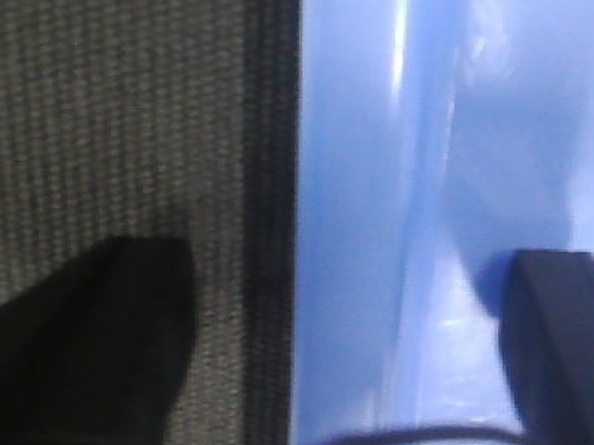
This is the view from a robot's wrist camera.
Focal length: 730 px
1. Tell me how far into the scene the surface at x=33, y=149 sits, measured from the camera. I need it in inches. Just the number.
5.0
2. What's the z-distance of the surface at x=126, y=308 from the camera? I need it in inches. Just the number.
3.9
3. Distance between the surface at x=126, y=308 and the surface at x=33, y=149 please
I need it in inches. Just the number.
1.7
